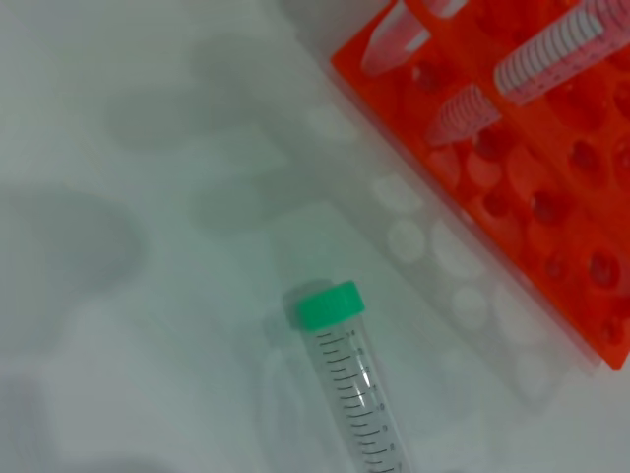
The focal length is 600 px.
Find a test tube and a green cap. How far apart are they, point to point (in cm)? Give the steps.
Test tube: pixel (592, 32), depth ~ 16.0 cm
Green cap: pixel (329, 307), depth ~ 18.9 cm
Gap across the image ~ 10.2 cm
Depth gap = 18.9 - 16.0 = 2.9 cm
Distance = sqrt(gap across the image**2 + depth gap**2) = sqrt(10.2**2 + 2.9**2) = 10.6 cm
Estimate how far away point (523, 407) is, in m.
0.229
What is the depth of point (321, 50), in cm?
22.9
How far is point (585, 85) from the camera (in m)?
0.201
